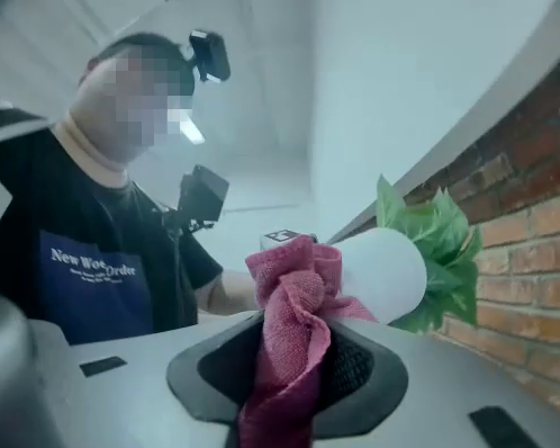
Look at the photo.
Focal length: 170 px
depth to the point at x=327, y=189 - 4.5 ft
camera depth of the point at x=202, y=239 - 9.2 ft
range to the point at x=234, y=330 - 0.2 ft
